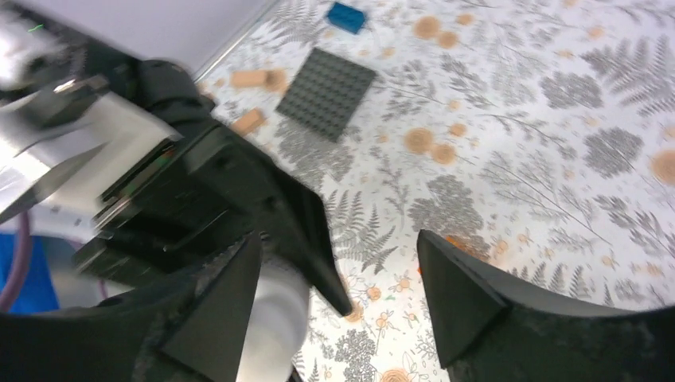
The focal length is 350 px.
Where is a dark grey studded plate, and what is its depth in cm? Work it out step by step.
Pixel: (319, 103)
Endpoints: (306, 126), (344, 60)
Apparent span = sqrt((344 - 306)^2 + (126 - 60)^2) = 76 px
Physical span ≈ 12.3 cm
Distance = focal length * physical span / apparent span = 350 * 12.3 / 76 = 56.6 cm
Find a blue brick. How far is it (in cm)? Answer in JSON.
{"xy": [345, 17], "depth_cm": 55.6}
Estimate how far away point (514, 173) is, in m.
0.439
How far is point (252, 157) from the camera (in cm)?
16.3
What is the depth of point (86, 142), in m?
0.130
